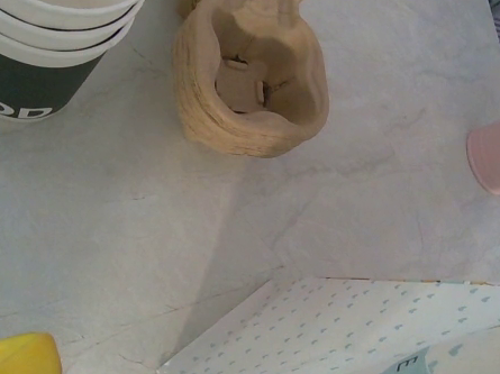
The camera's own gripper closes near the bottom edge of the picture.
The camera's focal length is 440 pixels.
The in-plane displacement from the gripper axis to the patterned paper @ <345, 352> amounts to 3.2 centimetres to the right and 6.4 centimetres down.
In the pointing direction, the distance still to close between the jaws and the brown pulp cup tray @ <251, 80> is 27.5 centimetres.
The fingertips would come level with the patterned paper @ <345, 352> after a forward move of 6.3 centimetres.
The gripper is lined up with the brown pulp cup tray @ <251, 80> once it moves 1.1 centimetres to the left and 0.0 centimetres up.
